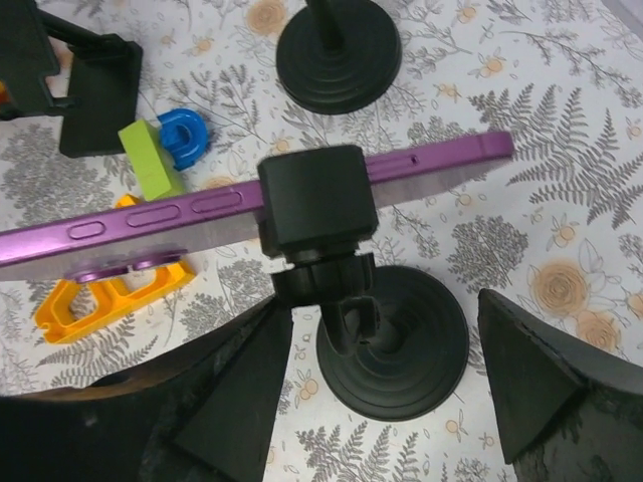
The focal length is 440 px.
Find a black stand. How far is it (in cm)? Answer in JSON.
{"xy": [340, 39], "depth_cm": 36.2}
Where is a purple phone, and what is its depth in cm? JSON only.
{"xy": [85, 248], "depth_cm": 10.2}
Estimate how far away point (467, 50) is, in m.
0.374
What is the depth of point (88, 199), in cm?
39.3
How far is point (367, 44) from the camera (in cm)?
36.8
